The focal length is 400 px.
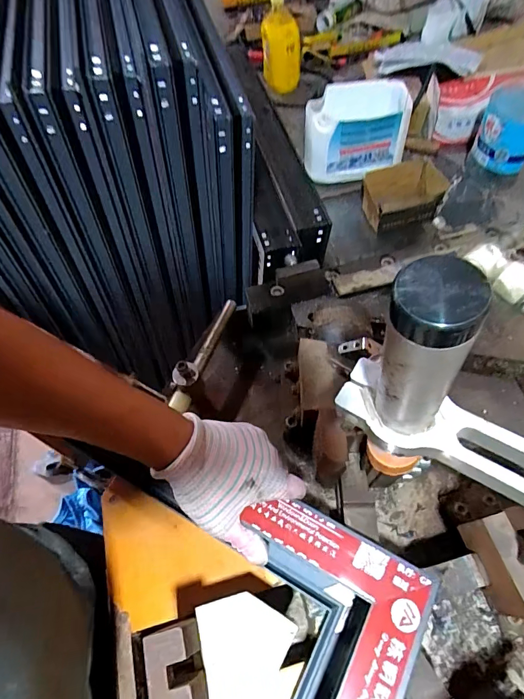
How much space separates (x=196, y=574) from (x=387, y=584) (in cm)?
18.8

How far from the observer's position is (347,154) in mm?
835

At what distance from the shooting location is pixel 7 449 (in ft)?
4.45

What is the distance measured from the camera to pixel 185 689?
0.28 metres

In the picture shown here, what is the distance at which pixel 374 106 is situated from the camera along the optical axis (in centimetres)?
87.4

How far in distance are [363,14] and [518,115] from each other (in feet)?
3.03

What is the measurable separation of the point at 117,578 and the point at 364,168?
861mm

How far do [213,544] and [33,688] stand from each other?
0.20 metres

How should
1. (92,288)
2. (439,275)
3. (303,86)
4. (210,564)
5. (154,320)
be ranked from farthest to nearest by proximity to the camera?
(303,86), (154,320), (92,288), (210,564), (439,275)

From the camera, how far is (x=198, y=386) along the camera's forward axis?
47.0cm

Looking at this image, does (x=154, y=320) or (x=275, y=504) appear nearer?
(x=275, y=504)

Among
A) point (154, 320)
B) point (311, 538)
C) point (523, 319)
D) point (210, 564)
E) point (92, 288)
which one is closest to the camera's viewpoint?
point (311, 538)

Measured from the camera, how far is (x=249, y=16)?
1.32 m

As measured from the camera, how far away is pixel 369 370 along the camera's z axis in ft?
0.90

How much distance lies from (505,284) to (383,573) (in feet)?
0.93

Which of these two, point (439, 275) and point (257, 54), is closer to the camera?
point (439, 275)

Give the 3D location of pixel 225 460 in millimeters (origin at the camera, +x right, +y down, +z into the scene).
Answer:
(-32, 97, 354)

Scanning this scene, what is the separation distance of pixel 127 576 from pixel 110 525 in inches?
2.24

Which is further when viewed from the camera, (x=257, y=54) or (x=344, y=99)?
(x=257, y=54)

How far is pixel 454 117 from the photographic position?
2.910 feet

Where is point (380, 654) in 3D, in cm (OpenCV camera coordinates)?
(9.3, 23.8, 31.6)

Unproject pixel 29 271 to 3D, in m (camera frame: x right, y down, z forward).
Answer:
(-0.459, -0.153, 0.797)

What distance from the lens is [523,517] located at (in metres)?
0.30
